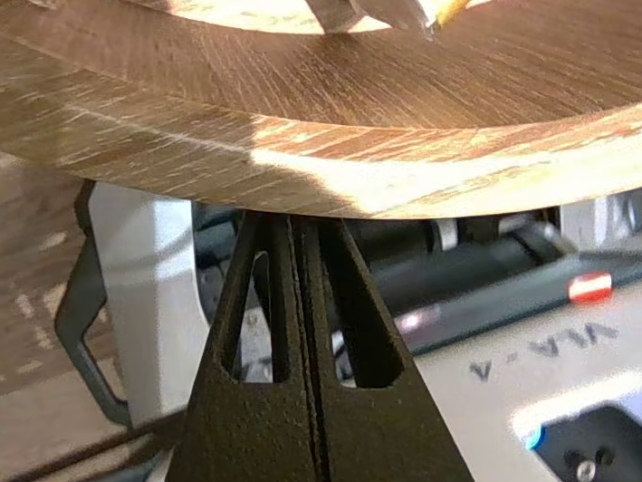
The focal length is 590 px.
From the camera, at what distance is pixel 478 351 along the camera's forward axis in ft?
0.98

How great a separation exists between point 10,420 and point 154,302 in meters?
0.55

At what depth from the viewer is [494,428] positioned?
0.25 metres

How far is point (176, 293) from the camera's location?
535 millimetres

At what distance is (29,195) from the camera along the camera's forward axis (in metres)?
0.73

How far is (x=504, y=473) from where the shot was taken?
0.740 ft

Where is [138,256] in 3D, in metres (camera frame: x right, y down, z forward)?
(-0.164, 0.014, 0.514)

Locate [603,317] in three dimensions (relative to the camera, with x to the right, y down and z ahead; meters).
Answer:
(0.133, 0.036, 0.302)

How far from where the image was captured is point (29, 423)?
90.7 centimetres

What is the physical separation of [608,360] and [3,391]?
2.857 feet

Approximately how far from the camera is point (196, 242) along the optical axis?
0.53 meters

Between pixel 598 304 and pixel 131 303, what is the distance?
0.39 metres

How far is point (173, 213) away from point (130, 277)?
78 millimetres

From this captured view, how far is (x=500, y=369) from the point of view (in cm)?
28.4

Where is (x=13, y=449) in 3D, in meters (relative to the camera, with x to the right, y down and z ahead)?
(-0.506, 0.345, 0.922)

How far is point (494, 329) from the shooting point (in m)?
0.32
